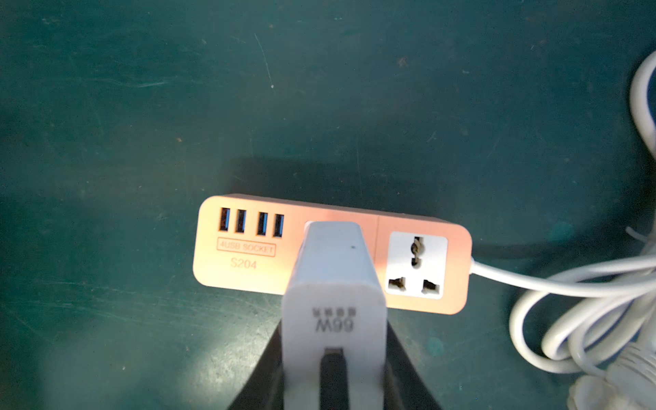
the salmon-orange power strip at pixel (244,262) range from camera: 13 cm
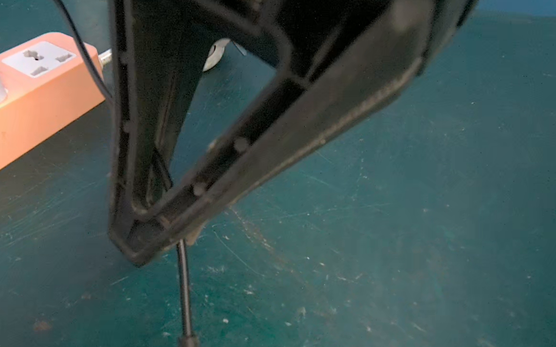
pixel (471,209) range from camera: 20 cm
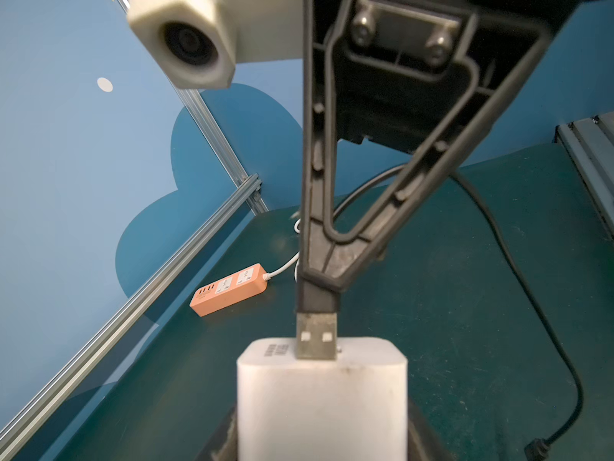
pixel (205,323) range from camera: 46 cm
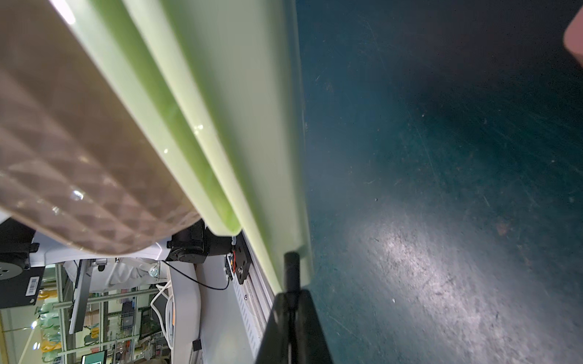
the thin black stub at pixel (291,269) range from camera: 9 cm
